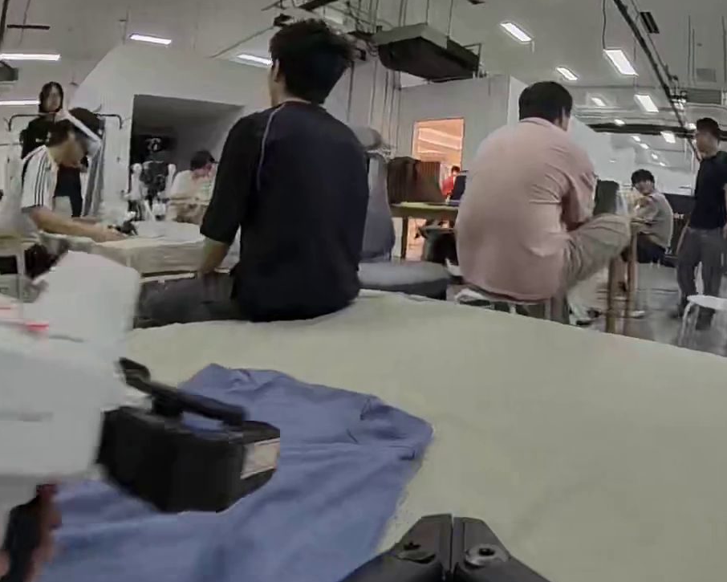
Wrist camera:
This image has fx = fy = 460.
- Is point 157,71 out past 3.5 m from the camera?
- Yes
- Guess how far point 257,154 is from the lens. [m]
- Maybe 0.99 m.
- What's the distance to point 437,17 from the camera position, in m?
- Somewhere near 6.50 m.
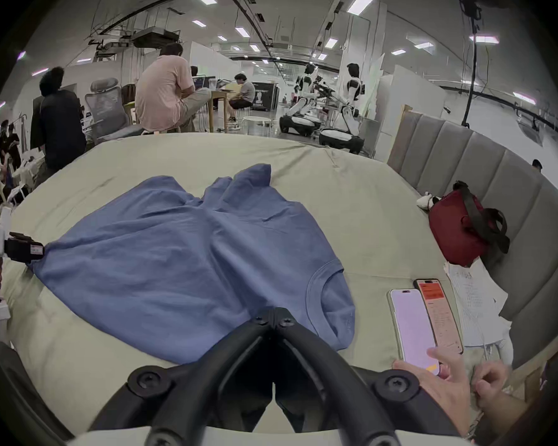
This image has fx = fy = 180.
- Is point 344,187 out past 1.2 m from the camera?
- No
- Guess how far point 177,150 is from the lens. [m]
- Maybe 0.59 m.
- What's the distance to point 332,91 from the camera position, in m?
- Somewhere near 2.08 m.
